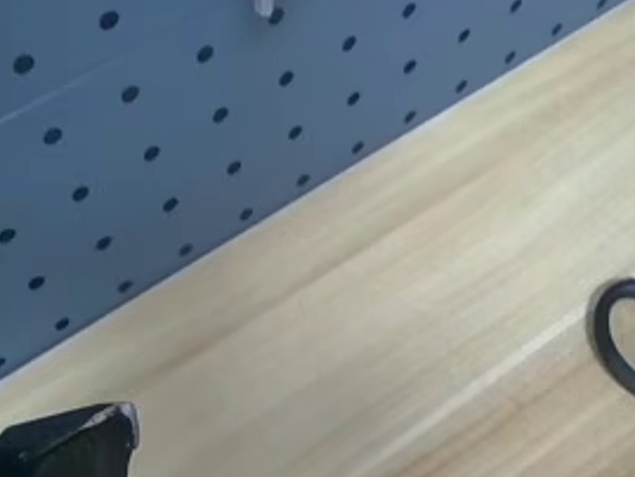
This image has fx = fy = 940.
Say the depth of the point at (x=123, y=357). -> 0.314 meters.
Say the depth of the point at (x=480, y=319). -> 0.306 meters.
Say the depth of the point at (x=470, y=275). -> 0.316 meters.
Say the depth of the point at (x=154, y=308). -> 0.324 meters.
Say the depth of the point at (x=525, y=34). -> 0.360 meters.
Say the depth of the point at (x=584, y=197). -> 0.330 meters.
